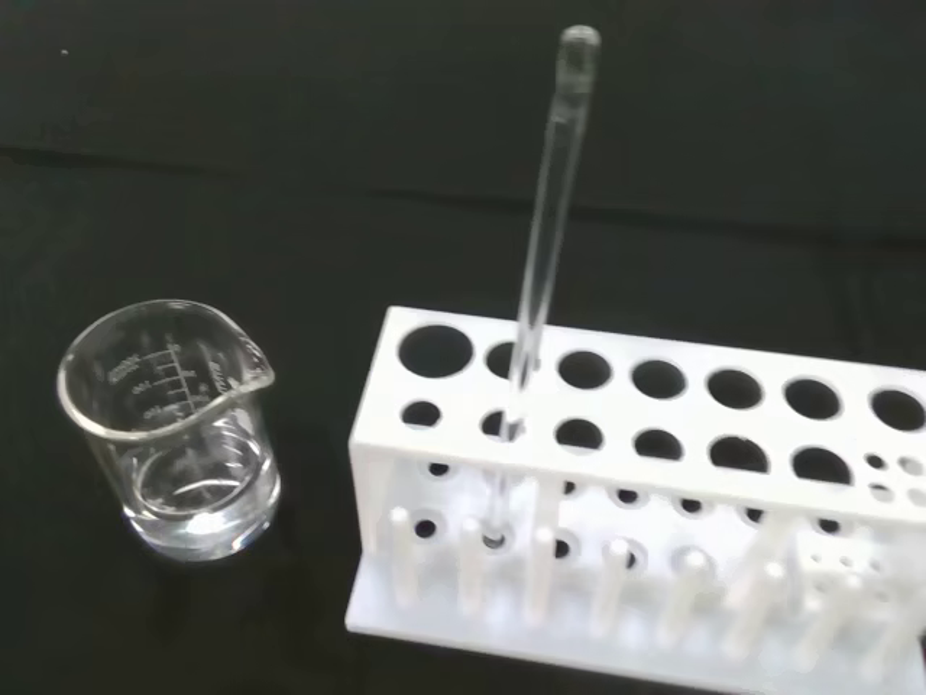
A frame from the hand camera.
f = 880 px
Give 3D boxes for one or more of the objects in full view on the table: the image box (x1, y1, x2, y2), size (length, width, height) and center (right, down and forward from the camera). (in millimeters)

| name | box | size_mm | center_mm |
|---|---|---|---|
| glass beaker | [56, 300, 281, 560] | [68, 67, 99] | [-114, 38, 366] |

